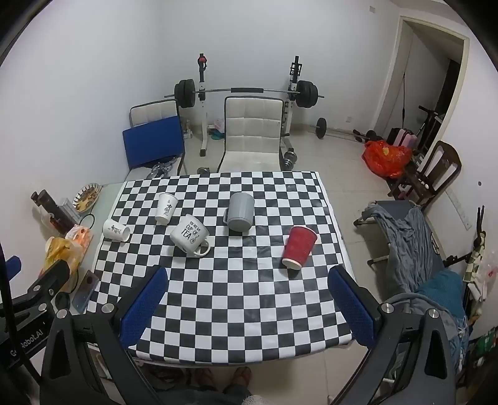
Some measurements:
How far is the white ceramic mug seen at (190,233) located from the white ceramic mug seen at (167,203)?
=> 17.3 cm
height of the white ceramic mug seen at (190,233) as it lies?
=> 9.4 cm
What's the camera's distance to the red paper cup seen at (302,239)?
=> 53.9 cm
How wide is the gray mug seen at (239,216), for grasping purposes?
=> 9.0 cm
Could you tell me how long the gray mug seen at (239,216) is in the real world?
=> 12.7 cm
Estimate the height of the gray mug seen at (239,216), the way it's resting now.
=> 7.9 cm
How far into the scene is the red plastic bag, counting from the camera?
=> 182.2 cm
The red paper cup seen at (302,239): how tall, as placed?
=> 8.3 cm
